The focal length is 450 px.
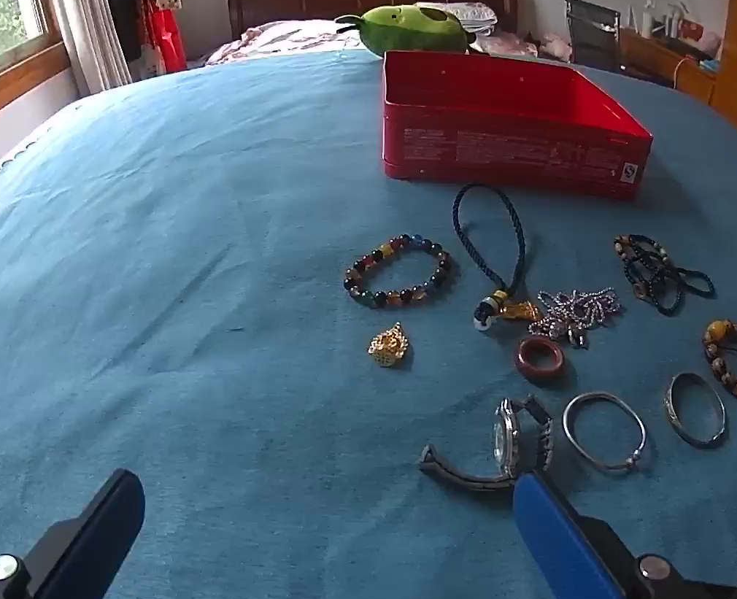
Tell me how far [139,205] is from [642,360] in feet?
1.374

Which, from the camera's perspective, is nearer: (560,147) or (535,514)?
(535,514)

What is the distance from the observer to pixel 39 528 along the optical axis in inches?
6.25

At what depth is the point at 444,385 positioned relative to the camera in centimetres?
22.7

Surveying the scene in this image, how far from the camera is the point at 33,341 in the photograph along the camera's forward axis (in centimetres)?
25.1

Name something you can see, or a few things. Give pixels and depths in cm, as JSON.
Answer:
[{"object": "desk", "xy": [73, 311], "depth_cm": 27.2}]

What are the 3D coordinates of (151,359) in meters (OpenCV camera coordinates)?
(-0.127, 0.033, 0.240)

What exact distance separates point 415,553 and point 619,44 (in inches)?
97.32

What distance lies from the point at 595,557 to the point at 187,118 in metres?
0.625

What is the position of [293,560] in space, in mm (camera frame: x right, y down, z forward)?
(-30, 108, 162)

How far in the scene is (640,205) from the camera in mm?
365

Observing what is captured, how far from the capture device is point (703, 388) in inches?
8.74

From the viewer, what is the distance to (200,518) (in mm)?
173

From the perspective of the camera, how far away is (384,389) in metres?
0.226

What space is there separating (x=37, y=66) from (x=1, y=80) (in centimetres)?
24.6

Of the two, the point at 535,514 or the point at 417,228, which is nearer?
the point at 535,514

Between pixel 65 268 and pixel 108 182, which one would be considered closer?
pixel 65 268

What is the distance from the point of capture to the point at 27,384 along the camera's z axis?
0.224 m
